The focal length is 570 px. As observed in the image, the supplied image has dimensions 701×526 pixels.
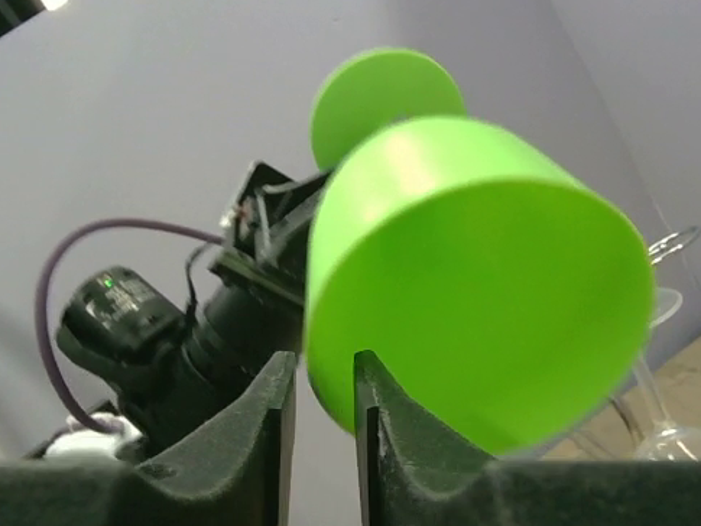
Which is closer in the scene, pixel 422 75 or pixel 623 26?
pixel 422 75

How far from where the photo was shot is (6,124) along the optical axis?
30.23 inches

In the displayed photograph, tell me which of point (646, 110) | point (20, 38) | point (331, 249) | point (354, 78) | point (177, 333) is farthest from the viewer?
point (646, 110)

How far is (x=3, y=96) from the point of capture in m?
0.766

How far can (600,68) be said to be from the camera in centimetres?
86.2

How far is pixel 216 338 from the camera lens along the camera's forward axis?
28.2 centimetres

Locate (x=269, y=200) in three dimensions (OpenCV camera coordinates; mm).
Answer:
(-43, -33, 301)

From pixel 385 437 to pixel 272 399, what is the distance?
0.086 ft

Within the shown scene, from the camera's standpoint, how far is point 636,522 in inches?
1.26

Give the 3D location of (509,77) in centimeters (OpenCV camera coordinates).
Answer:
(23.5, -27.4, 86.6)

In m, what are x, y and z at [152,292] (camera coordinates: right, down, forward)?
(-0.112, 0.017, 0.317)

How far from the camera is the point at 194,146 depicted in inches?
31.73

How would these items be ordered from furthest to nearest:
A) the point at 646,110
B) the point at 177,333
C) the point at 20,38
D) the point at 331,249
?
the point at 646,110
the point at 20,38
the point at 177,333
the point at 331,249

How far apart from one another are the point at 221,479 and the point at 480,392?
127mm

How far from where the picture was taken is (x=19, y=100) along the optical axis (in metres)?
0.769

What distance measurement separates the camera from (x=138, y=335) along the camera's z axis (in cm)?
29.5

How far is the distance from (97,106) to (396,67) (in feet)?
2.156

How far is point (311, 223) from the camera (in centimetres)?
23.8

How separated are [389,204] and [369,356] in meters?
0.036

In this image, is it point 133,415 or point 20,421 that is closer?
point 133,415

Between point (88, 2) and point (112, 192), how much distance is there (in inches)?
10.16

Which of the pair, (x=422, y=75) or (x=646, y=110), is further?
(x=646, y=110)
